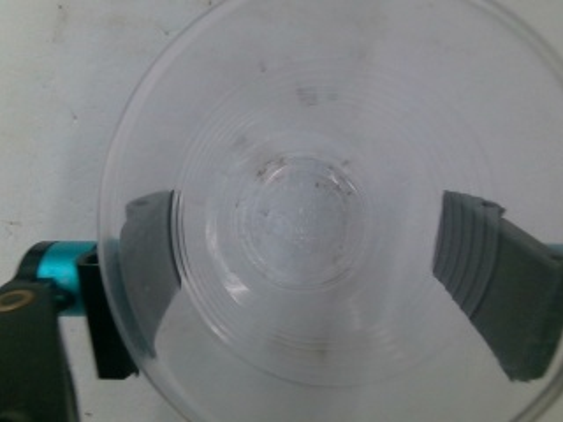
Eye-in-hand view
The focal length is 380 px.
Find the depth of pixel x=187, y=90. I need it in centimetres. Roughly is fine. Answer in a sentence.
Relative to the camera, pixel x=187, y=90 sits at a depth of 14 centimetres.
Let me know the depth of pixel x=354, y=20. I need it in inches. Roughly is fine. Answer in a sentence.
In camera coordinates, pixel x=354, y=20 has a depth of 6 inches.
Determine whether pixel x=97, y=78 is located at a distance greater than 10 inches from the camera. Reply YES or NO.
NO
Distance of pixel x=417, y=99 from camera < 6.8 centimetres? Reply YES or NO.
NO
